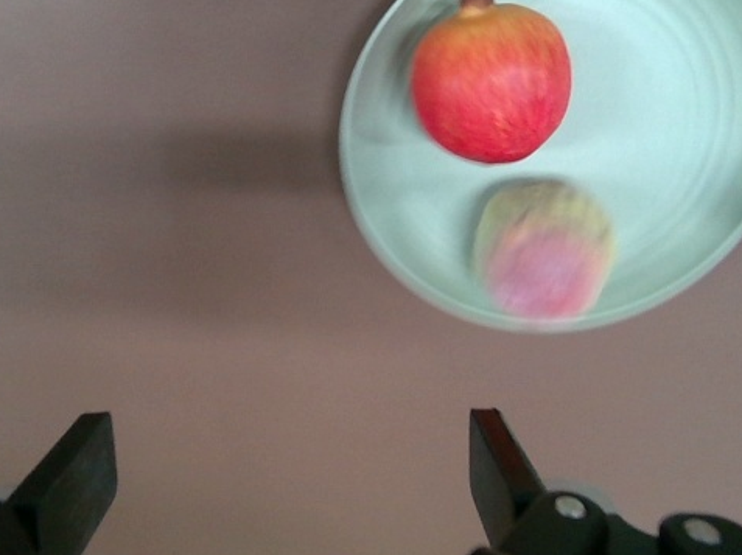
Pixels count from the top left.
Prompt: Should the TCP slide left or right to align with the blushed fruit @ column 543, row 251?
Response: right

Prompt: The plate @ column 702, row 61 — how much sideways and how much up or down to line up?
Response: 0.201m to the right, 0.114m up

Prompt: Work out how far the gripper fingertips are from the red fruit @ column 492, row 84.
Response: 0.172m

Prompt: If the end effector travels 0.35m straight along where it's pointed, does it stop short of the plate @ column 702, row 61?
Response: no

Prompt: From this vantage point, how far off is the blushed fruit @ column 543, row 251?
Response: 0.298m

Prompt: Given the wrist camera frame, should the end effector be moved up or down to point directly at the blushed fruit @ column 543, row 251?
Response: up

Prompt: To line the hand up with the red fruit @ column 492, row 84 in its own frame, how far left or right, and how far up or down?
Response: 0.083m to the right, 0.099m up

